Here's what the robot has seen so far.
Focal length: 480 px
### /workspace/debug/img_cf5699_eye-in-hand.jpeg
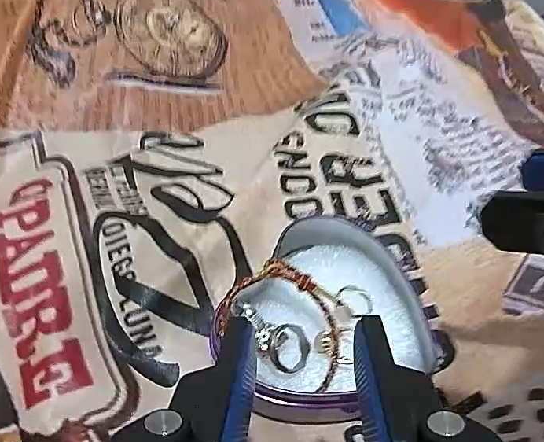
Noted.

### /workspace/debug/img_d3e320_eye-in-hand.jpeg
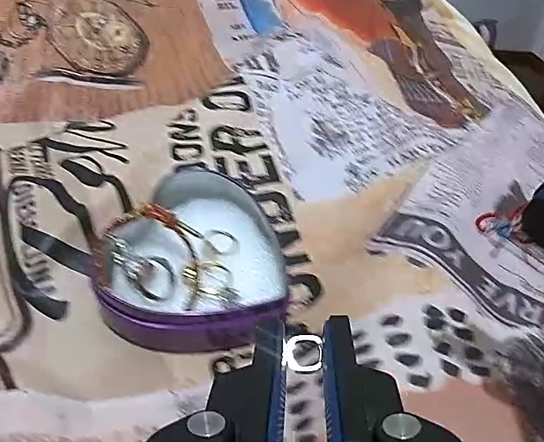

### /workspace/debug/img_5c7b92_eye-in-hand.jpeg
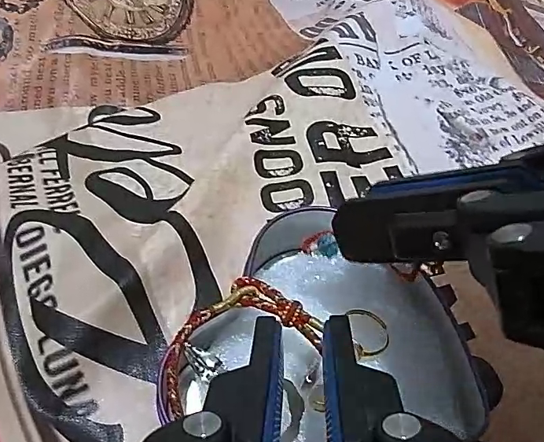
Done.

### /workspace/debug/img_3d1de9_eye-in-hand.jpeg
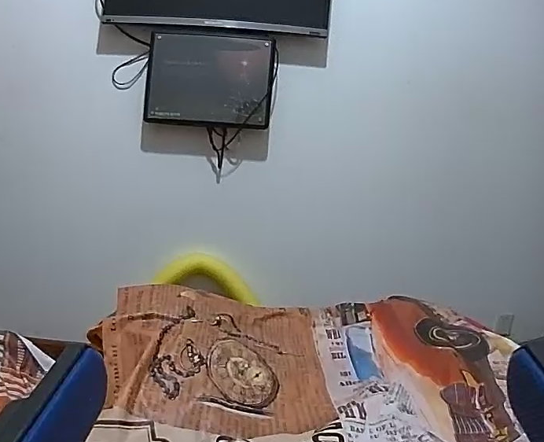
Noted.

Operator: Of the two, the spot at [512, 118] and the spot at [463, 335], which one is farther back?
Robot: The spot at [512, 118] sits farther back.
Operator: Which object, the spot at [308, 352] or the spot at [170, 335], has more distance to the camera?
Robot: The spot at [308, 352] is deeper.
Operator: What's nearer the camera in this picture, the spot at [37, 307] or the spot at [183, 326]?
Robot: It looks like the spot at [183, 326] is nearer.
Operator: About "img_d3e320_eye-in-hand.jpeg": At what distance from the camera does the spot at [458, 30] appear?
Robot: That's 0.657 m.
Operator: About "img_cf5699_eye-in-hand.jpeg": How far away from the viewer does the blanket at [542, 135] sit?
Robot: Roughly 0.384 m.
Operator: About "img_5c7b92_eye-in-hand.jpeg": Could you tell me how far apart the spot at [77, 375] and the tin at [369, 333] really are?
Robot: 0.103 m
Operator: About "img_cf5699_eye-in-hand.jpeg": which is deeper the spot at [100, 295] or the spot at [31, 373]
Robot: The spot at [100, 295], it's more distant.
